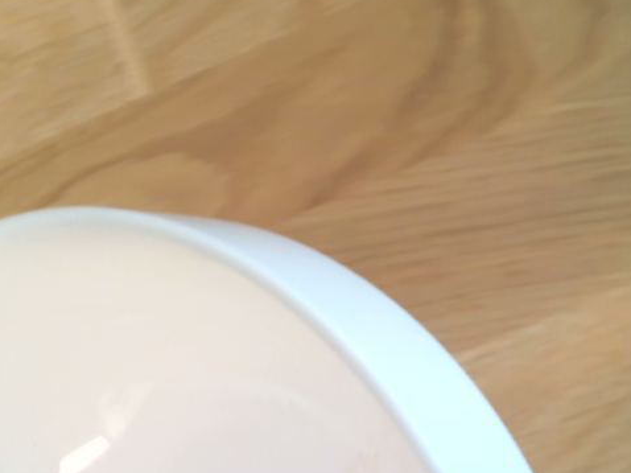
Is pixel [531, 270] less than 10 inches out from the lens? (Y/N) Y.
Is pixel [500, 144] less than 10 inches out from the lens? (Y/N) Y.
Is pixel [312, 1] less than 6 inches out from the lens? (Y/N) N.
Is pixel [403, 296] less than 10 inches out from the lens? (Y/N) Y.
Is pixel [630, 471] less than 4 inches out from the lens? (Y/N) N.
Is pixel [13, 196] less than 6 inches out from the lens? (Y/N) N.
